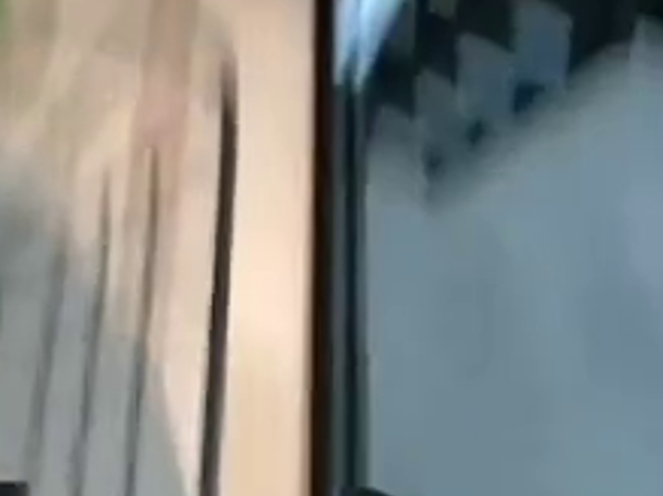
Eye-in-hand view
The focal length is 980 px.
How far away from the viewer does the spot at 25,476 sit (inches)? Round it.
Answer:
14in
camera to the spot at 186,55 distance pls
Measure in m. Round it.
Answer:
0.50m
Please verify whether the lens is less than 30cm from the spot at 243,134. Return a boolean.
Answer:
false
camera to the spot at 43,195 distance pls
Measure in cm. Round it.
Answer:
42cm
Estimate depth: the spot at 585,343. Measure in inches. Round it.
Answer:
74in
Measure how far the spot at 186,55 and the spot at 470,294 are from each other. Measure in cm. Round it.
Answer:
129cm
